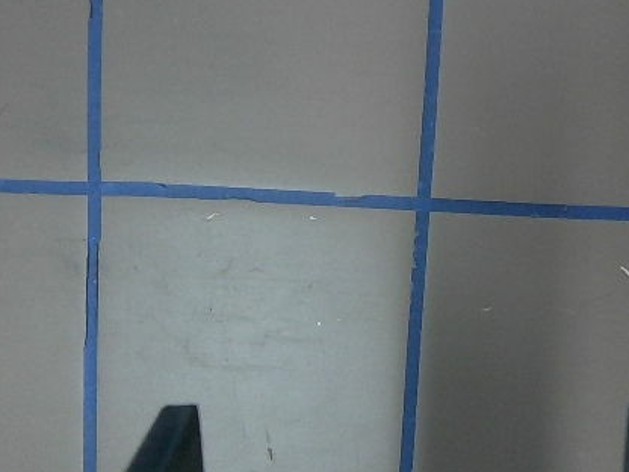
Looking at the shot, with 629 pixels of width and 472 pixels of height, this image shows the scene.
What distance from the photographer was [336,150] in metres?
0.505

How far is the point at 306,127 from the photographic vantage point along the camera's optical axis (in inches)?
19.91

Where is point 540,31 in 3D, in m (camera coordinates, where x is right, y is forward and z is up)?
(0.157, 0.483, 0.142)

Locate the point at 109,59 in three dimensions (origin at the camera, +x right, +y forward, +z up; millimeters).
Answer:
(-145, 515, 125)

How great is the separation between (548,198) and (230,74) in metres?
0.242

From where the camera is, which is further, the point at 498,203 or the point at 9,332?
the point at 9,332

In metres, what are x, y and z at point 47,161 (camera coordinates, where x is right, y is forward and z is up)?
(-0.193, 0.527, 0.054)

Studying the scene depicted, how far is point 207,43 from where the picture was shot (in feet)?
1.664

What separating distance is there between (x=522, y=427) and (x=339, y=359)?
0.144m

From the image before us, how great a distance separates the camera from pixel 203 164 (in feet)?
1.691

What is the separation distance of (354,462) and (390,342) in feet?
0.312

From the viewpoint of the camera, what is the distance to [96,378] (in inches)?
21.20

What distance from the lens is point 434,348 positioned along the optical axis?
51.1 centimetres

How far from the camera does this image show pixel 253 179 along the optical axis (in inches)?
20.19

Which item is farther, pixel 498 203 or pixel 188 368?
pixel 188 368

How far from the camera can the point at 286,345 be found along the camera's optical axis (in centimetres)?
52.2

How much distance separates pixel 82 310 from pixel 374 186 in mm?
234

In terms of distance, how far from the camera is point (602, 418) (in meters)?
0.503

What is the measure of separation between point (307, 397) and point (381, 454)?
0.230 ft

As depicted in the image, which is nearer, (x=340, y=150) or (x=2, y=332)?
(x=340, y=150)

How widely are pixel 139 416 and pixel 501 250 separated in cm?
29.5
